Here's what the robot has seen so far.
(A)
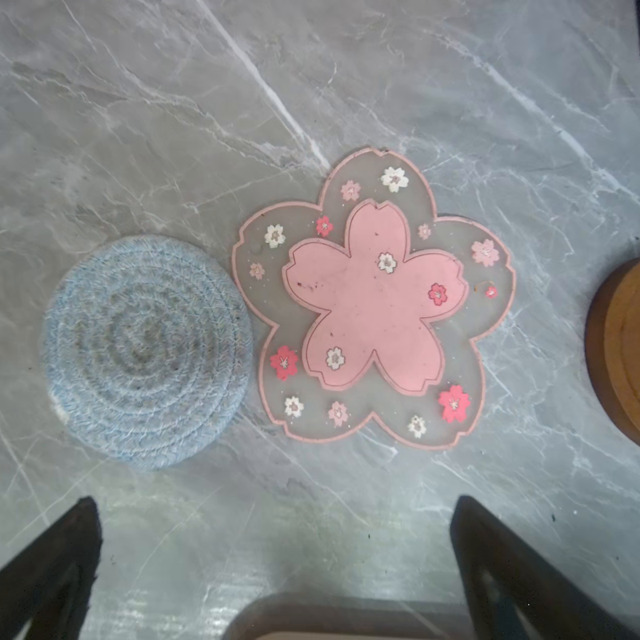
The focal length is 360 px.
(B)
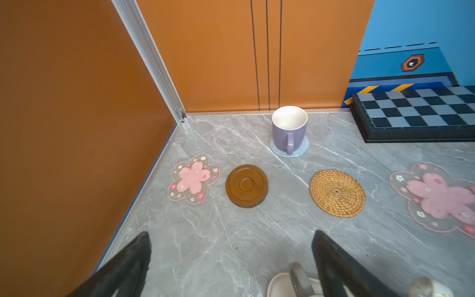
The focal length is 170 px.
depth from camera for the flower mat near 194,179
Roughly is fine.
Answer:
Looks like 0.47 m.
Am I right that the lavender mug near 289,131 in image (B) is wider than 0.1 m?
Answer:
Nope
